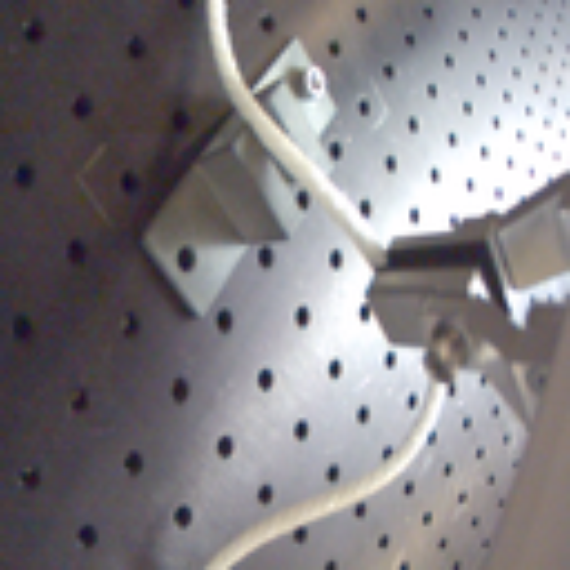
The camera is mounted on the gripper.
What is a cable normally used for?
Carrying power or signals
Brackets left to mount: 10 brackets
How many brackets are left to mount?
10 brackets
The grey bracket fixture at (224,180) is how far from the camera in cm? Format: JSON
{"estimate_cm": 14.9}
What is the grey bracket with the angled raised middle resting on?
A surface full of holes
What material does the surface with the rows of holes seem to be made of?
Metal
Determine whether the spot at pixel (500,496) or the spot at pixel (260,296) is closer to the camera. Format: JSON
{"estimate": "spot at pixel (260,296)"}
